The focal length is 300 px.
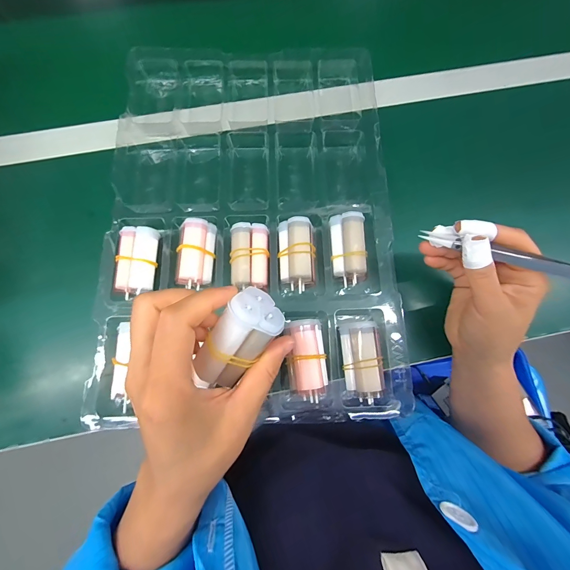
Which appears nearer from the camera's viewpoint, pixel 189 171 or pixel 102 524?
pixel 102 524

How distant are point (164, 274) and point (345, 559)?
0.837ft

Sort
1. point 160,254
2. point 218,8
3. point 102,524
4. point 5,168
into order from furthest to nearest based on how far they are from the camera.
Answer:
point 218,8 > point 5,168 > point 160,254 > point 102,524

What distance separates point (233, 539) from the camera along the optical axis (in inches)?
7.71

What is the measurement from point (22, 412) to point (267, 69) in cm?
47.6

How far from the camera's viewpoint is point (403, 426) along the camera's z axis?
28.5cm

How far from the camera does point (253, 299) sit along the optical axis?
0.628 feet

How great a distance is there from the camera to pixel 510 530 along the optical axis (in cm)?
17.4

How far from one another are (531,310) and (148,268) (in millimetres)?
327

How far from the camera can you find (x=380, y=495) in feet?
0.727

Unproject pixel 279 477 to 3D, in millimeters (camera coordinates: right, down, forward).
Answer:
(-5, 164, 272)

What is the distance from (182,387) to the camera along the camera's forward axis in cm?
15.6

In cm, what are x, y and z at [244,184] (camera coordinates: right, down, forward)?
(-4.6, -11.5, 33.5)

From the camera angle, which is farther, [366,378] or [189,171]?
[189,171]

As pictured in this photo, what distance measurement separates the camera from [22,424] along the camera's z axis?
0.343 metres

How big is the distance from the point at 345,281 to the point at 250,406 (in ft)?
0.506

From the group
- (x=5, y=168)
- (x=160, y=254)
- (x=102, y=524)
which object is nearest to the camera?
(x=102, y=524)

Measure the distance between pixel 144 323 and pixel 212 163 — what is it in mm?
233

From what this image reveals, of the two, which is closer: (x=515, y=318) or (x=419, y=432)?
(x=515, y=318)

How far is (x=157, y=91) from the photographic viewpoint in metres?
0.353

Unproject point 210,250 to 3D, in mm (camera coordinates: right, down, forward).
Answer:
(-75, -36, 303)

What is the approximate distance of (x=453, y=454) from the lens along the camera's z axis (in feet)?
0.747

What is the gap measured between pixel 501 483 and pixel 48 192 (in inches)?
20.41
